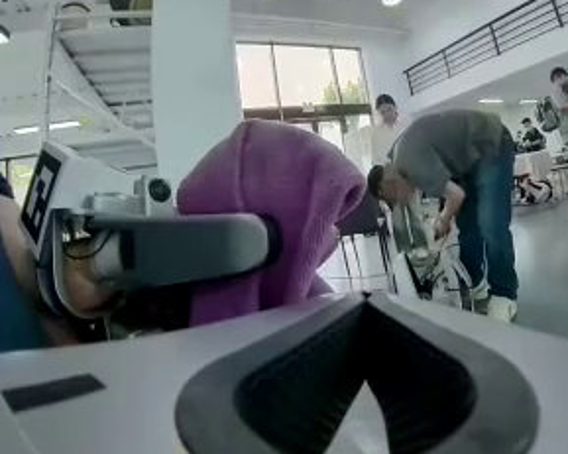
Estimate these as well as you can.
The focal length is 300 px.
depth from camera for point x=427, y=57
Use metres. A rough figure will do. 6.0
Please tell me the depth of point x=287, y=30 as seen from the camera. Use metres. A rough figure will do. 6.1
How far back from the lens is point x=478, y=256 (metres)? A rough figure will do. 1.4
Which is the more distant of point x=342, y=36 and point x=181, y=36? point x=342, y=36
How far back from the lens is point x=317, y=85 (metres)? A rough figure will do. 6.8
Report the depth value at point x=372, y=199. Use metres. A rough figure will do. 2.3
